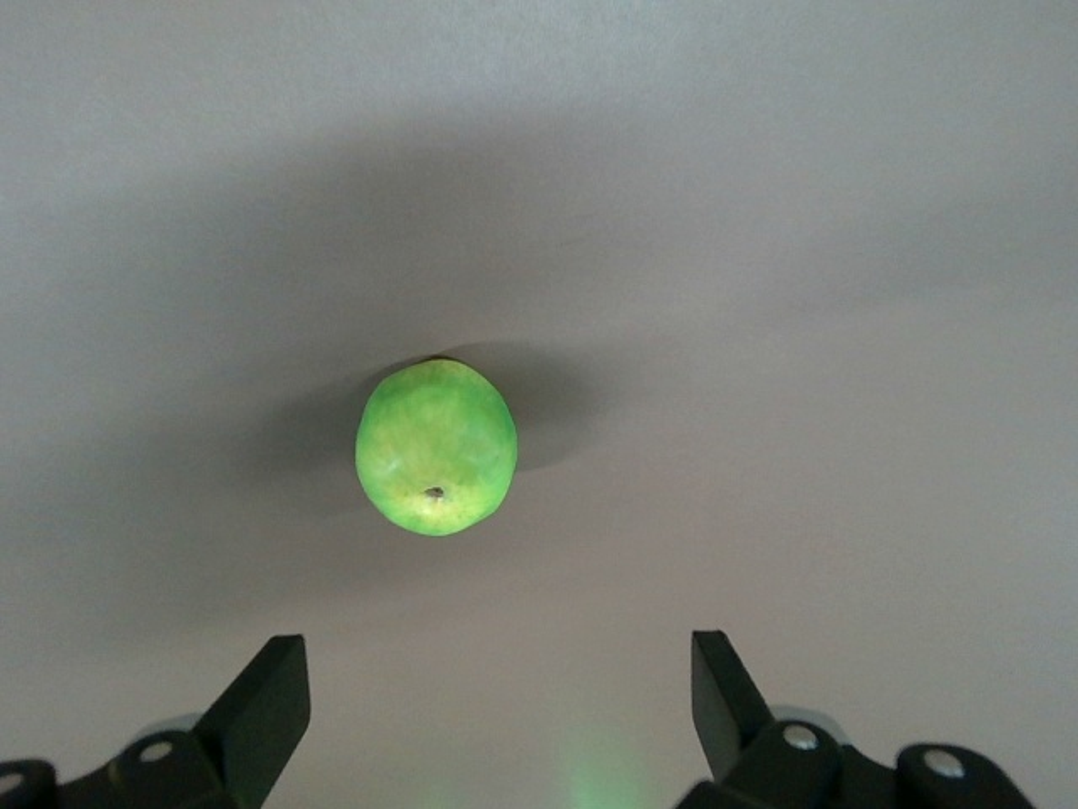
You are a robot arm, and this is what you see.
Prompt: 0.1 m wide hole, the apple at (435, 442) pass or not
Response: yes

